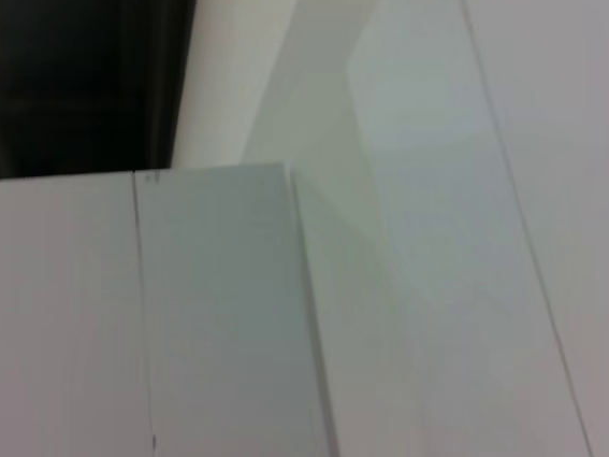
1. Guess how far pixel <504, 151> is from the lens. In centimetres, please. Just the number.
70.3
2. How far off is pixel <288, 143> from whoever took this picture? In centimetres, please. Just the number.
146.4
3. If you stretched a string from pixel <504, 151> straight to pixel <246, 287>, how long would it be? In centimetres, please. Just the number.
81.8
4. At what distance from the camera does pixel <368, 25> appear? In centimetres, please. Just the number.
100.9
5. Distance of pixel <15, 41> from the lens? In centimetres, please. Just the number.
343.2
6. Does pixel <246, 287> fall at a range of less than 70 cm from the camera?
no
